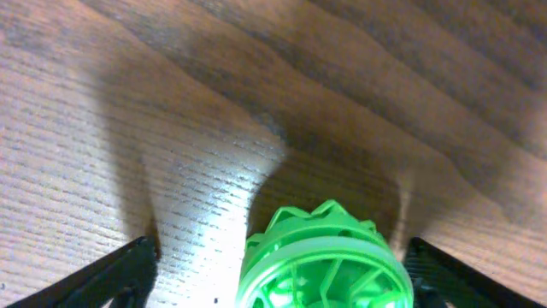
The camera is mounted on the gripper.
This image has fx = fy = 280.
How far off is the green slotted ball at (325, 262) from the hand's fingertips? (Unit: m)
0.027 m
